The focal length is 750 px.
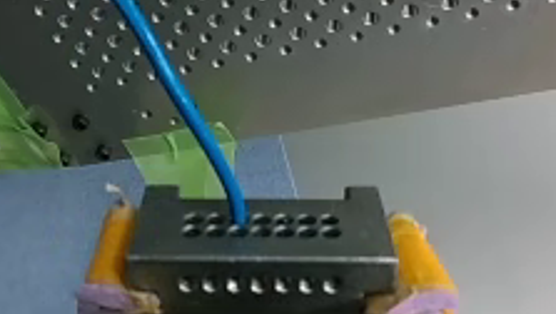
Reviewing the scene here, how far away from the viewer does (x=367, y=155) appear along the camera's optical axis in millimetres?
826

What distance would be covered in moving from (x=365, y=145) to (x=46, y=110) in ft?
1.43

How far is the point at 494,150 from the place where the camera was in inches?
32.21

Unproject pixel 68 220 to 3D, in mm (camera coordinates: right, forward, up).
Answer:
(-182, 649, -55)

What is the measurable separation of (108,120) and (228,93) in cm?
8.2

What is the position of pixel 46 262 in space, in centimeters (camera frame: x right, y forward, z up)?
(-20.5, 66.3, -9.4)

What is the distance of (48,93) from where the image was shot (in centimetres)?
44.8

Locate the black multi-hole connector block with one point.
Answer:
(258, 237)

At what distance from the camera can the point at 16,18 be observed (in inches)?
15.88

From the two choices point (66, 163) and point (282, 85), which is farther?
point (66, 163)

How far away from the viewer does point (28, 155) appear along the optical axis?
0.50 meters

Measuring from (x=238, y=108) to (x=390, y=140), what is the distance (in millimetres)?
400

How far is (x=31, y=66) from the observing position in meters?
0.43

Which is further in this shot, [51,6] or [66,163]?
[66,163]

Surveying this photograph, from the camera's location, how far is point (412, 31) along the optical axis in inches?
15.81

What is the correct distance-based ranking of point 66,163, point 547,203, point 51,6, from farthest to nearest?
1. point 547,203
2. point 66,163
3. point 51,6

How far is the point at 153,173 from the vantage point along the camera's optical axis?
504 mm

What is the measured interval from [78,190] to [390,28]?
345 millimetres
